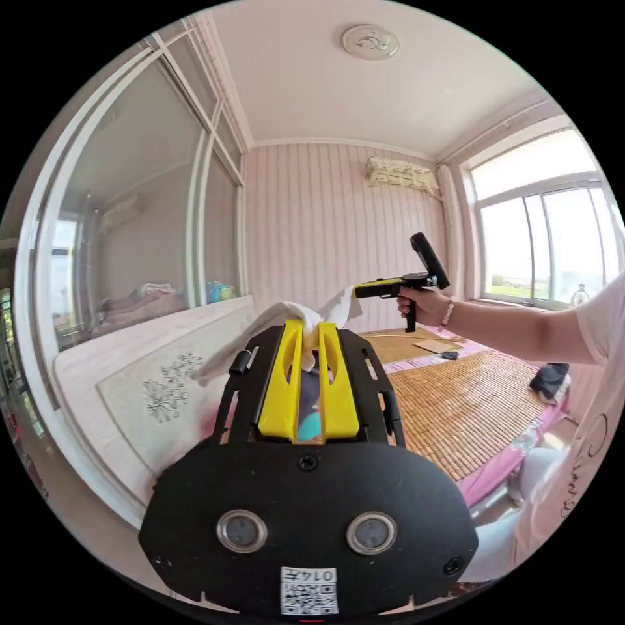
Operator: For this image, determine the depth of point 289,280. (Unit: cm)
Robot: I'd estimate 214.7 centimeters.
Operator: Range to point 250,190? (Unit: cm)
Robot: Roughly 193.4 centimeters from the viewpoint.
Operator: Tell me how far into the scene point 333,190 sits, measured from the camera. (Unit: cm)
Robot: Close to 195.9 centimeters.
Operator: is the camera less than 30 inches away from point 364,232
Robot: No
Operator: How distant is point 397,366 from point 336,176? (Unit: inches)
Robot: My estimate is 90.8 inches.
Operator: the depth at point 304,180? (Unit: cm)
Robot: 192.8 centimeters from the camera.
